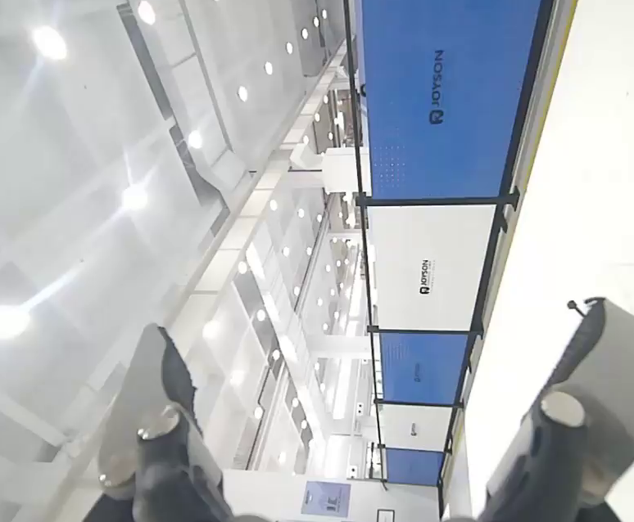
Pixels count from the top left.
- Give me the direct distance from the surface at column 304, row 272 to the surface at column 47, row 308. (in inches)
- Approximately 143.7 in.
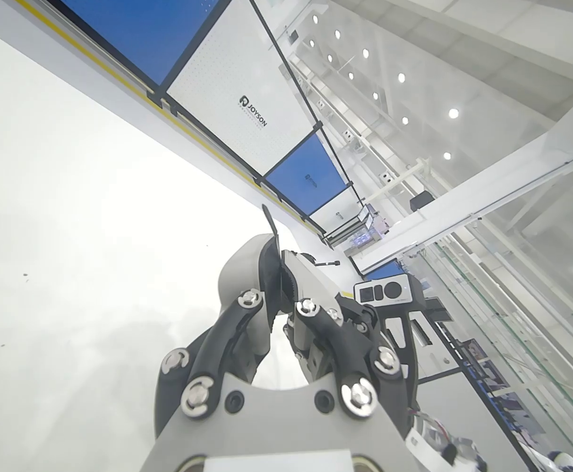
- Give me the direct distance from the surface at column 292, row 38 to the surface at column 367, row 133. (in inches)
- Approximately 100.3 in.
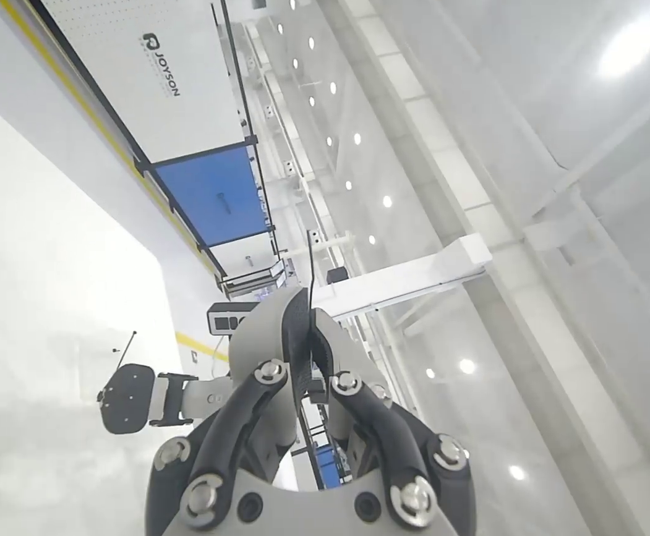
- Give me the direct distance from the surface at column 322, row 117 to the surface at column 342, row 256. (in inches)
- Approximately 99.2 in.
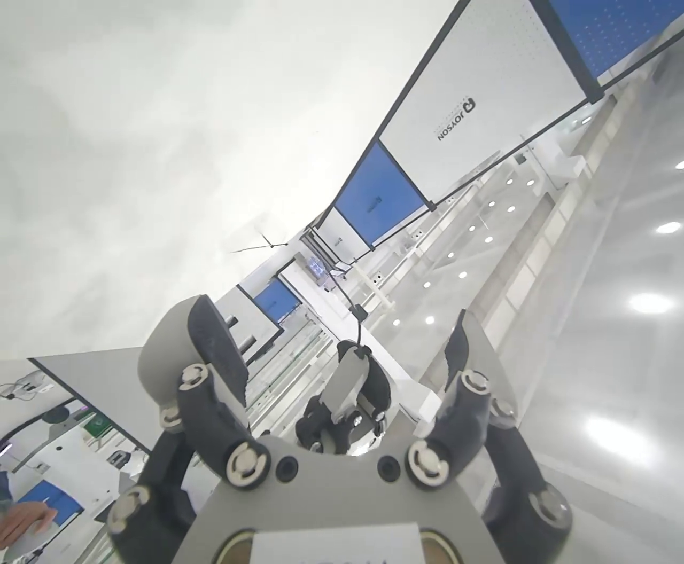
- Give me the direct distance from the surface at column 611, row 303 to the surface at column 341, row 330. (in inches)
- Approximately 140.0 in.
